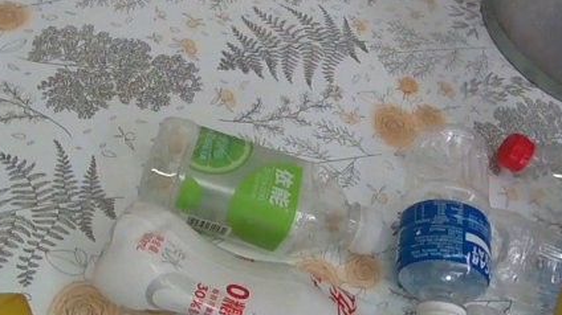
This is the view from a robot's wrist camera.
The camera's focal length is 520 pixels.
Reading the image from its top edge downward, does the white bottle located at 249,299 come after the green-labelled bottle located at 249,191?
Yes.

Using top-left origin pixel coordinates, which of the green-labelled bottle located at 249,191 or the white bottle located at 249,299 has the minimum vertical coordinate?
The green-labelled bottle.

